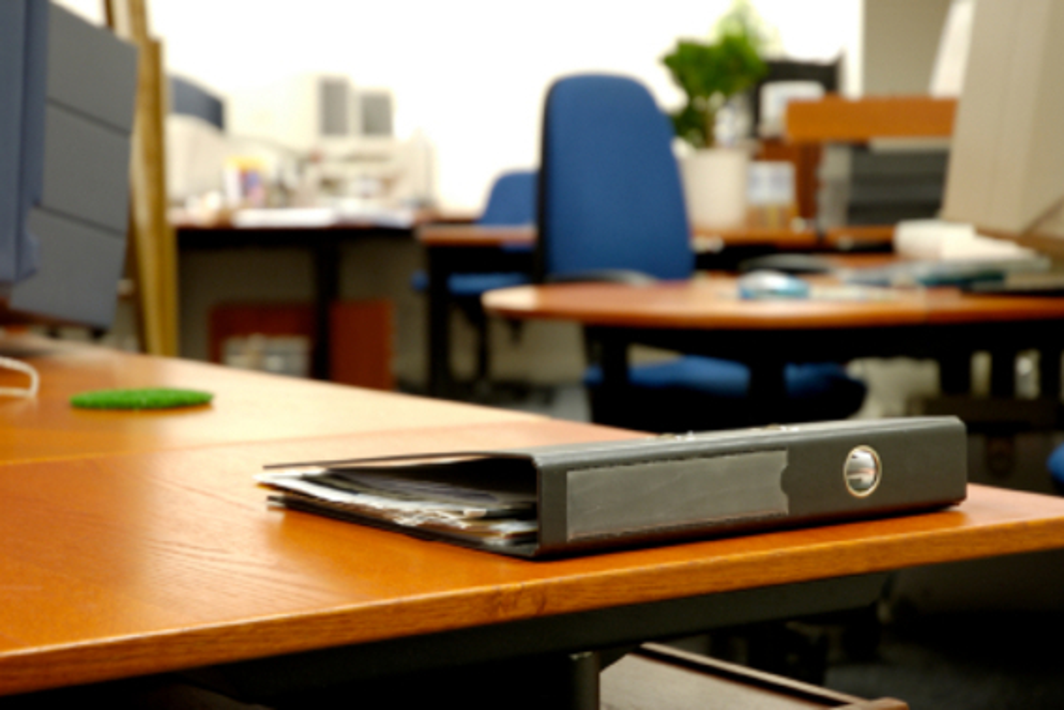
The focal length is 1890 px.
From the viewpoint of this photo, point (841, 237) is 4.33 metres away.
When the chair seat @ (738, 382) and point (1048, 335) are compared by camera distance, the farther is the chair seat @ (738, 382).
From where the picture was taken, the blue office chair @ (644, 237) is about 3.85 metres away.
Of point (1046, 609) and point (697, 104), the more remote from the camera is point (697, 104).
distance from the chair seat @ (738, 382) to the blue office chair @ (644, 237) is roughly 0.57 metres
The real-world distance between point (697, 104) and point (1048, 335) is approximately 1.85 metres.
